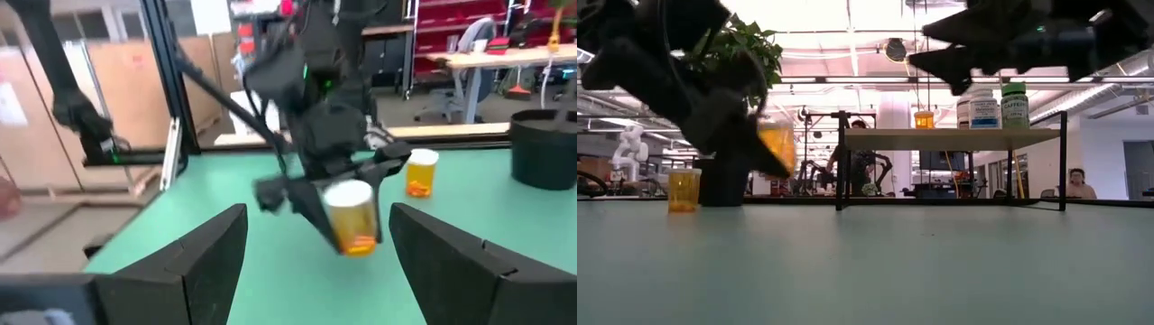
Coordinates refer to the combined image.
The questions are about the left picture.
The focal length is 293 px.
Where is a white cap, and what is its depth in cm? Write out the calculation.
Pixel: (348, 195)
Endpoints: (324, 195), (372, 191)
Size in the image = √((372 - 324)² + (195 - 191)²) = 48 px
Real size ≈ 4.6 cm
Depth = focal length · real size / size in the image = 293 · 4.6 / 48 = 28.1 cm
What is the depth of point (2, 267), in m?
1.647
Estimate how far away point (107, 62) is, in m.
1.920
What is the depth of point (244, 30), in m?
2.462
